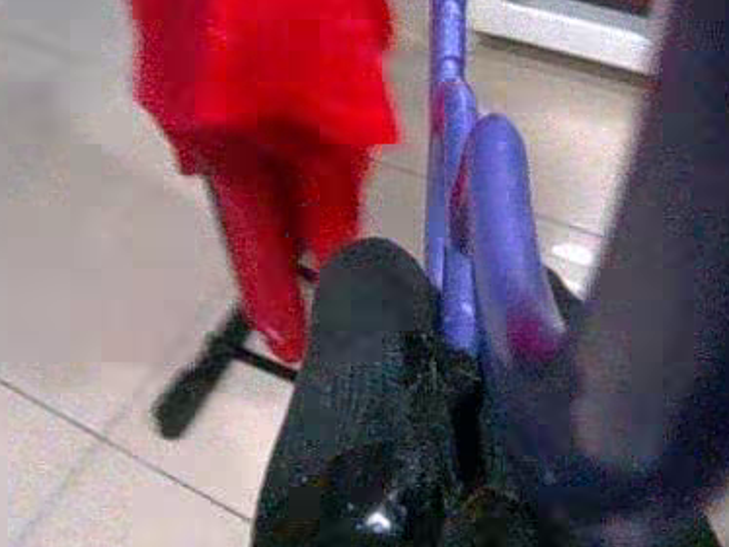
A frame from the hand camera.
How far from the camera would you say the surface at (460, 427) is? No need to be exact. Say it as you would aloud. Three inches
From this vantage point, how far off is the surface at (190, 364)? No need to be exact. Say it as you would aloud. Thirty-seven inches
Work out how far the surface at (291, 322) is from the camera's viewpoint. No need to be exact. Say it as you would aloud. Twenty-seven inches
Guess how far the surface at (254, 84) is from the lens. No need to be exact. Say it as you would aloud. Fifteen inches
